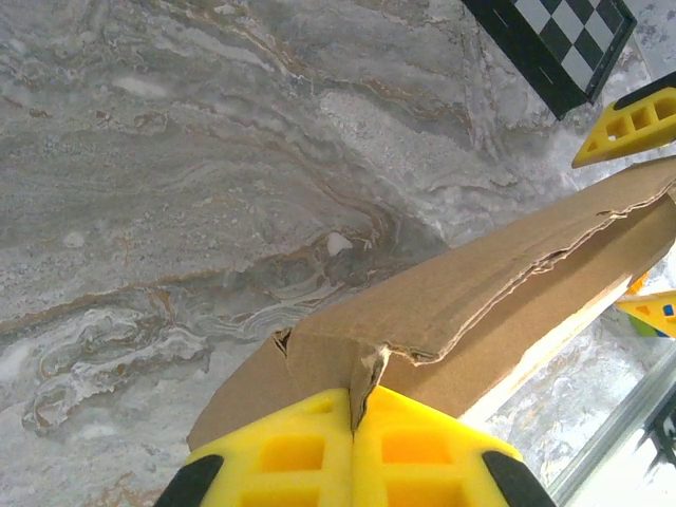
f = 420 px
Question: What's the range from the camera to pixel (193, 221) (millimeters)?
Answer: That's 287 millimeters.

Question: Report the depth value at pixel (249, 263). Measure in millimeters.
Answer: Estimated at 299 millimeters.

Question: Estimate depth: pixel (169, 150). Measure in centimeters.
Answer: Close to 28.7 centimeters.

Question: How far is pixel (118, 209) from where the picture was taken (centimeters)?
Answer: 26.7 centimeters.

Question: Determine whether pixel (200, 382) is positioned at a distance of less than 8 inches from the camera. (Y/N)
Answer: N

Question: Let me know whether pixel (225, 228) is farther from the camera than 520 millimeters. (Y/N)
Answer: N

